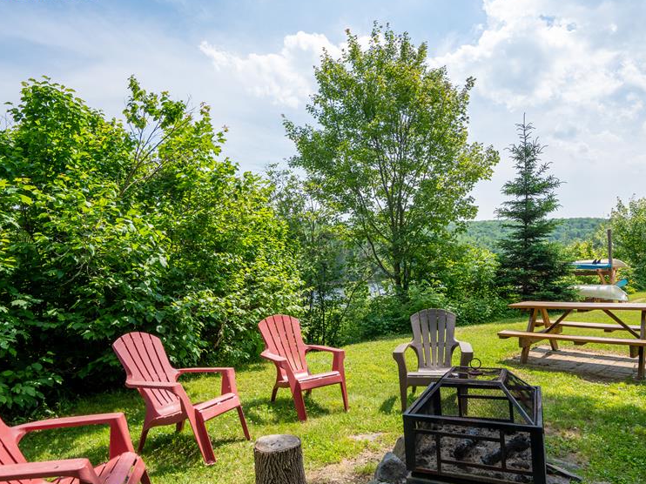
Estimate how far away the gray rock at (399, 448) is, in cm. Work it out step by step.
Opposite edges: (400, 436), (402, 461)
Real size ≈ 16.9 cm
Size in the image = sqrt((402 - 400)^2 + (461 - 436)^2) = 25 px
Focal length ≈ 390 px
Depth = focal length * real size / size in the image = 390 * 16.9 / 25 = 263.6 cm
